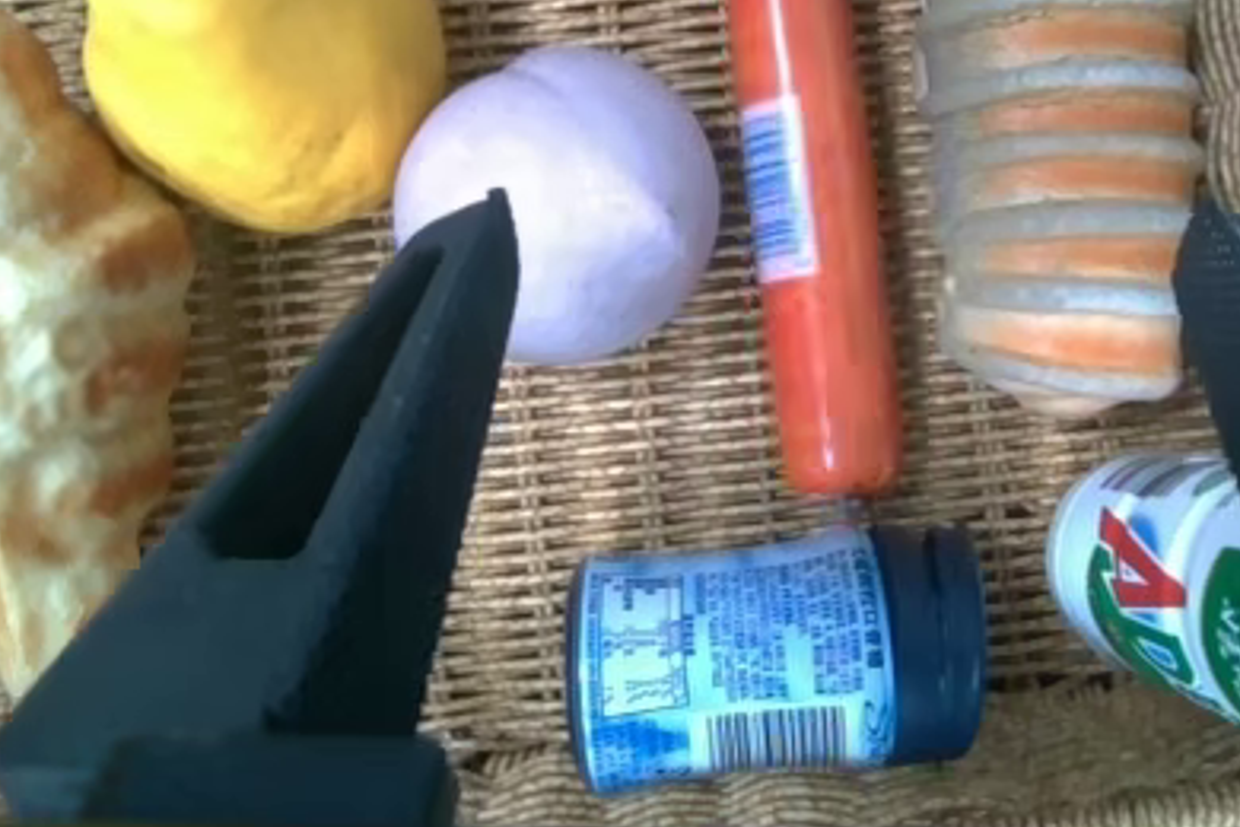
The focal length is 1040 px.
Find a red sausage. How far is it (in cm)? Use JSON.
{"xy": [802, 135], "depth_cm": 23.2}
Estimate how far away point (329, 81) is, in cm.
19.7
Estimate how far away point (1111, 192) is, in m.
0.221
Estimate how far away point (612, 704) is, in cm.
20.1
